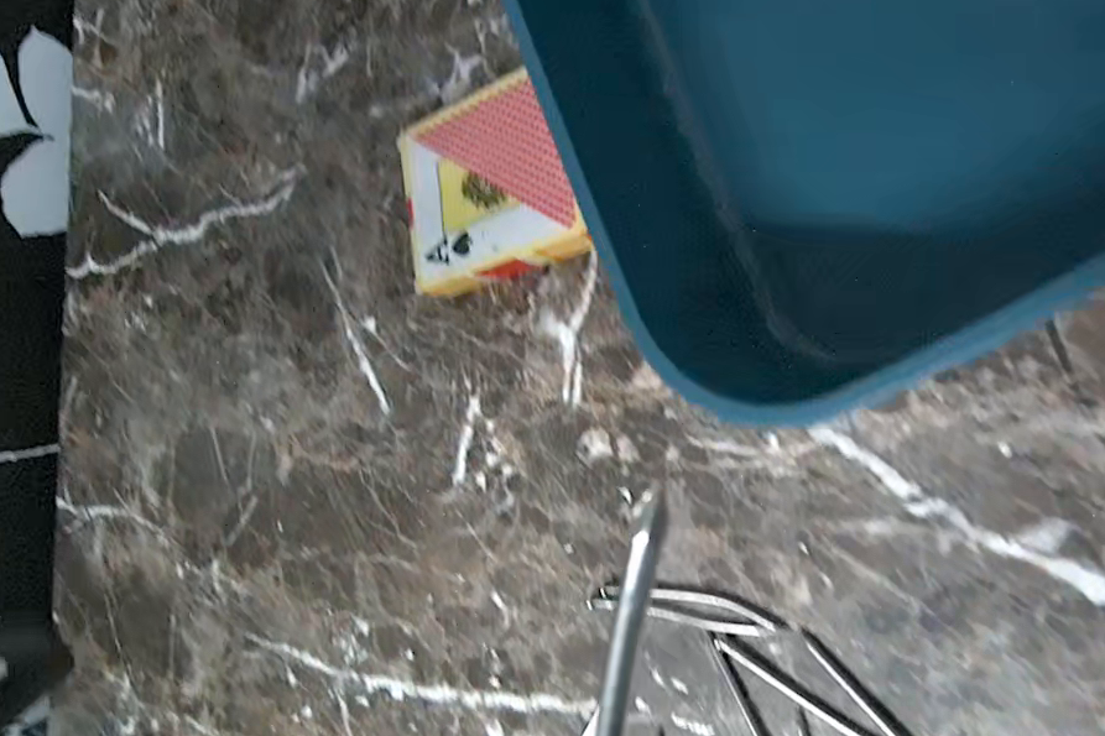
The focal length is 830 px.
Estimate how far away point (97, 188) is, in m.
0.572
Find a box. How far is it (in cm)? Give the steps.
Location: (496, 188)
Opposite edges: (447, 108), (509, 277)
Size in pixels = √((509 - 447)² + (277 - 108)²) = 180 px
Physical size ≈ 7.1 cm
Distance from the camera = focal length × physical size / size in pixels = 830 × 7.1 / 180 = 32.7 cm
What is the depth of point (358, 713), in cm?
41.7
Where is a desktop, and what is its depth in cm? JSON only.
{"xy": [308, 495], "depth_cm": 43.6}
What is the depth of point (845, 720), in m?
0.264
